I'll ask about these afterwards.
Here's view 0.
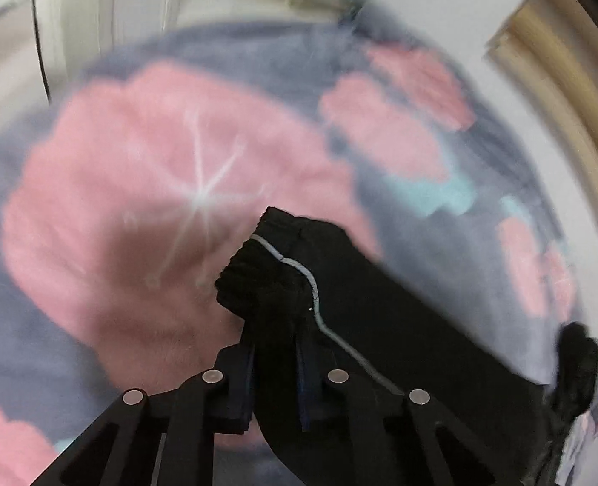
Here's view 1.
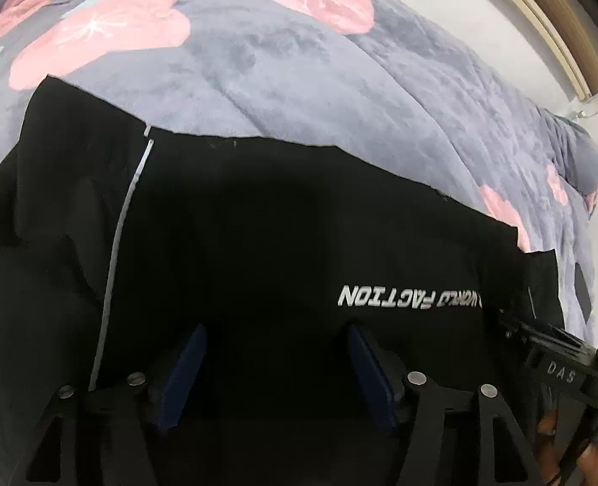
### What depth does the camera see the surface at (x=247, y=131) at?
around 18.4 centimeters

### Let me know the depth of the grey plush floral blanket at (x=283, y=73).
around 20.9 centimeters

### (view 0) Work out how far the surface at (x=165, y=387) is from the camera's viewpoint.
around 11.4 centimeters

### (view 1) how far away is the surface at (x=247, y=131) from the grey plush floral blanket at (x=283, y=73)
around 8.3 centimeters

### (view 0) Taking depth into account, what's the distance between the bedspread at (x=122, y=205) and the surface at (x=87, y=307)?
around 7.0 centimeters

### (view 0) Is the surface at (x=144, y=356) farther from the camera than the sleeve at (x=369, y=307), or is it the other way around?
the sleeve at (x=369, y=307)

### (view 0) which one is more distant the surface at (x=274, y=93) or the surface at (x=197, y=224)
the surface at (x=274, y=93)

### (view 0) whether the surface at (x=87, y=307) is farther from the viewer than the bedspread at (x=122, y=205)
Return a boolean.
false

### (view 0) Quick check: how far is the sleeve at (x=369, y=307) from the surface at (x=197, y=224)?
around 12.4 centimeters

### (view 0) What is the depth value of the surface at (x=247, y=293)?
around 13.6 centimeters

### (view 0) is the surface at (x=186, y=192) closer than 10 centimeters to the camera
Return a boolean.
false

